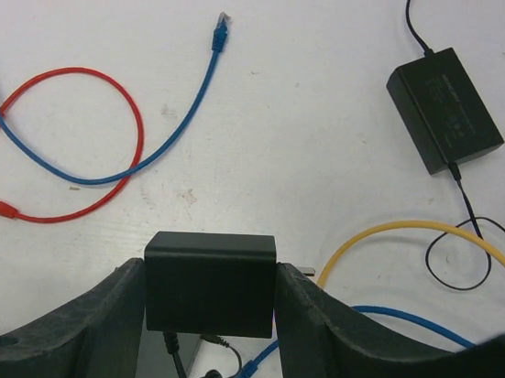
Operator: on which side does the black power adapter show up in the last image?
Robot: right
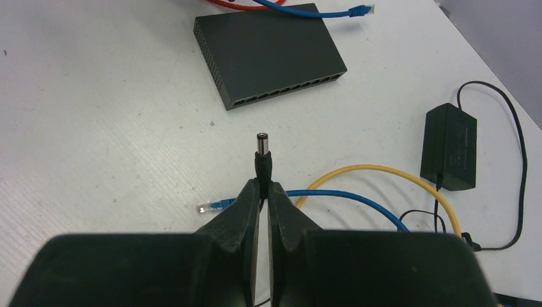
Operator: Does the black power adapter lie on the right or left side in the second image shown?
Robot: right
